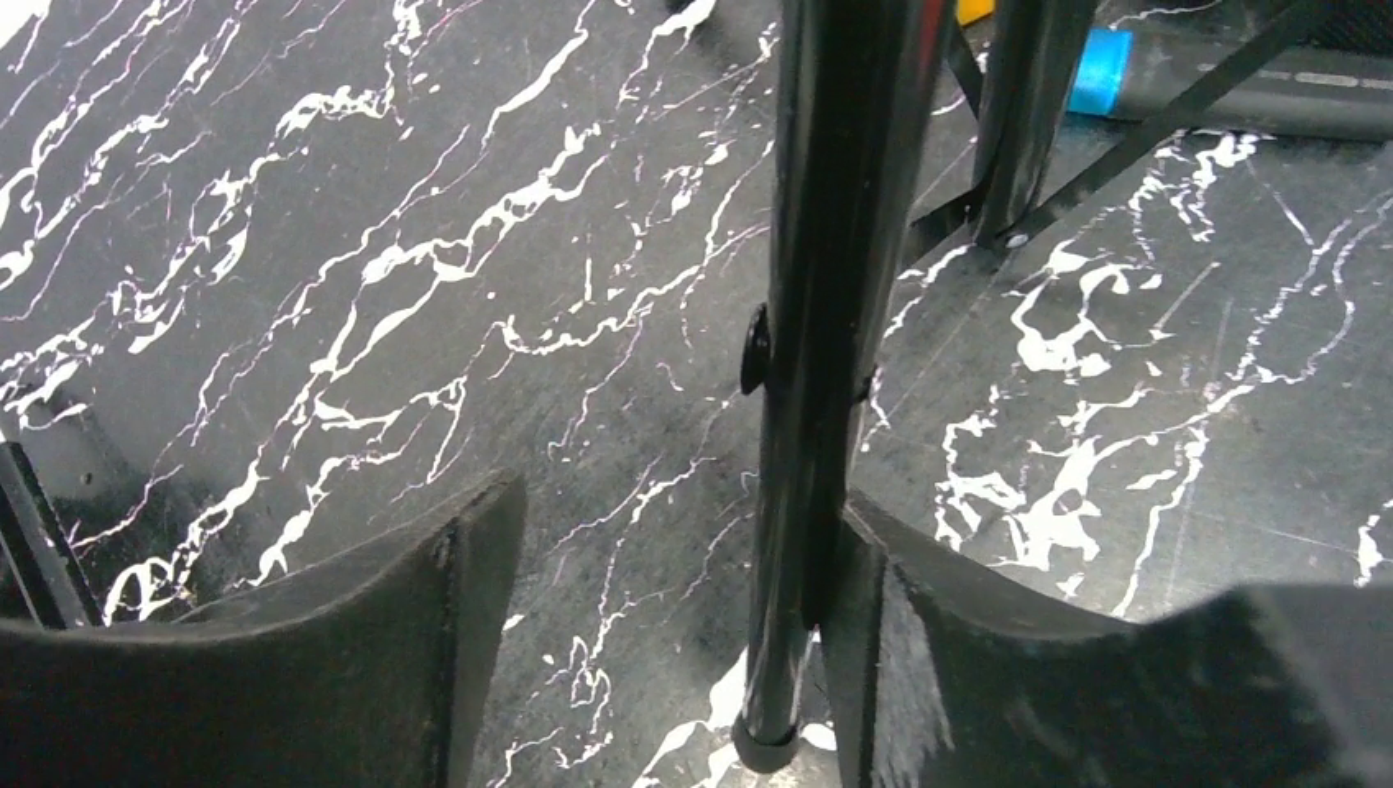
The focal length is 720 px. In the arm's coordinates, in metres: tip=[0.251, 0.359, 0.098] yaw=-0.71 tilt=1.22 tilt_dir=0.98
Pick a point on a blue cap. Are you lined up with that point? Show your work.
Blue cap: pixel (1109, 41)
Going straight down, the gripper lands at: (751, 535)
Gap right in the picture ≈ 0.121 m
Gap up in the picture ≈ 0.138 m
Picture right, in the arm's axes = (cos(yaw), sin(yaw)) = (cos(-0.71), sin(-0.71)) = (0.758, -0.652)
Picture up, in the arm's axes = (-sin(yaw), cos(yaw)) = (0.652, 0.758)
Move = gap right × picture right + gap up × picture up = 0.121 × (0.758, -0.652) + 0.138 × (0.652, 0.758) = (0.182, 0.026) m
Target = tip + move = (0.251, 0.359) + (0.182, 0.026) = (0.433, 0.385) m
Length of the move = √(0.182² + 0.026²) = 0.184 m
Lined up (within 0.02 m)? 0.184 ≥ 0.02, so no
